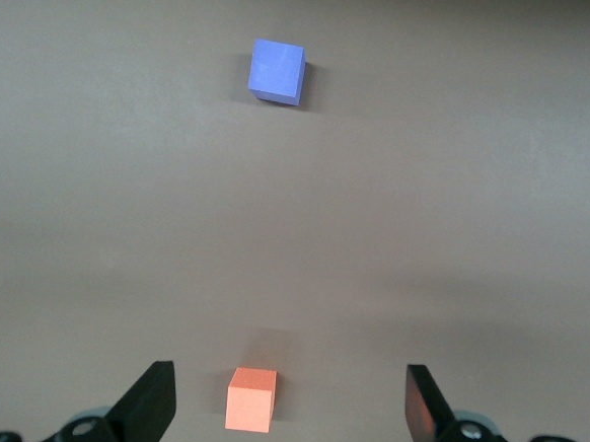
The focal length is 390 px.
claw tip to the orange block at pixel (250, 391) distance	41.7 centimetres
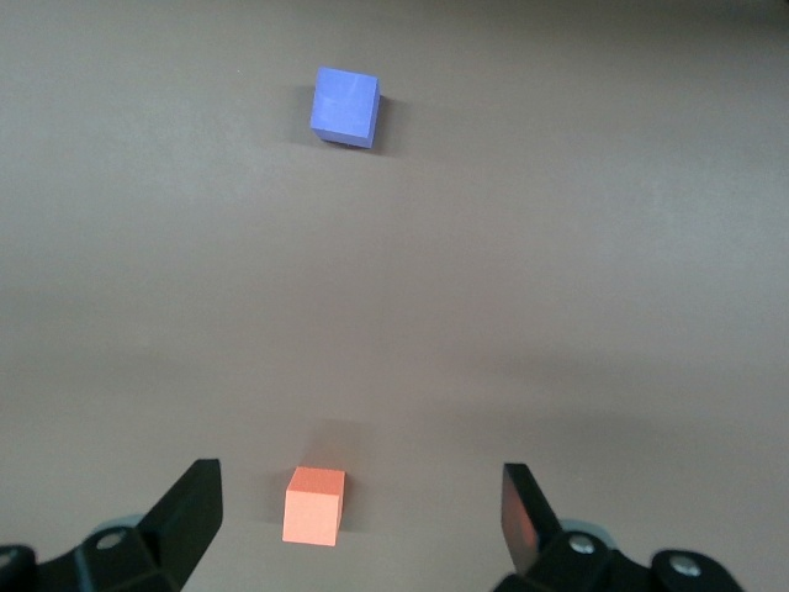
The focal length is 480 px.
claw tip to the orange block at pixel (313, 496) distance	41.7 centimetres
